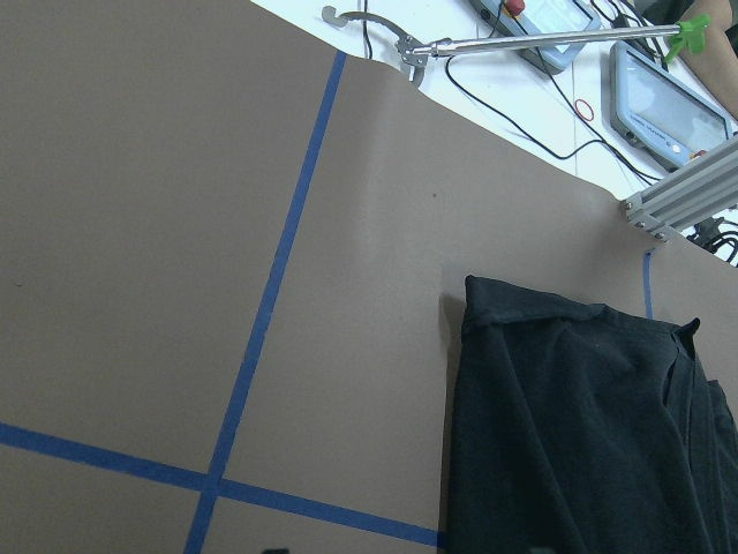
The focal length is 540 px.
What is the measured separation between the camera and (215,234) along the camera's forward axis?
381 millimetres

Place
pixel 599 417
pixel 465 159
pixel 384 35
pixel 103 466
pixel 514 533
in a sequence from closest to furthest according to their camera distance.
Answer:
1. pixel 103 466
2. pixel 514 533
3. pixel 599 417
4. pixel 465 159
5. pixel 384 35

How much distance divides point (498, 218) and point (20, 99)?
1.313 feet

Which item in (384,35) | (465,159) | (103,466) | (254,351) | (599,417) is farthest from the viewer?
(384,35)

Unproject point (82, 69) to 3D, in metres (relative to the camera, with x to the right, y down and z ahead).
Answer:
(-0.206, -0.151, 0.383)

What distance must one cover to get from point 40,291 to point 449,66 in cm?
61.5

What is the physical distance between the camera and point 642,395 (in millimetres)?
504

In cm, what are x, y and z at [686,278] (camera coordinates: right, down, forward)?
(37.2, -0.2, 62.8)

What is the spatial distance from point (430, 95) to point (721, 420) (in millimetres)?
509

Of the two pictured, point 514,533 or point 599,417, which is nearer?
point 514,533

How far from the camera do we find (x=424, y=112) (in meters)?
0.530

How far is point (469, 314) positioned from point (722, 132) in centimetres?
88.0

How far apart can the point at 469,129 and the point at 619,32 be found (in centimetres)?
53.1

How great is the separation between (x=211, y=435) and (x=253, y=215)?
0.529 ft

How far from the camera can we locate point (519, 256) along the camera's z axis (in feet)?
1.695

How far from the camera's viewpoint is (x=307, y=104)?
46.6cm

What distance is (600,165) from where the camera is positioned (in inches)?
32.78

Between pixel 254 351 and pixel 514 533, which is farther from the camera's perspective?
pixel 514 533

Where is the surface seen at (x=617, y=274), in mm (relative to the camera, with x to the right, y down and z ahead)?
(265, -7, 573)

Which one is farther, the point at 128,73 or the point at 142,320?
the point at 128,73

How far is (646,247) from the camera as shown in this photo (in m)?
0.614

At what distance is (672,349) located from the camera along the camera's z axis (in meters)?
0.545

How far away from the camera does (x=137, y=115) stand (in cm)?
38.9
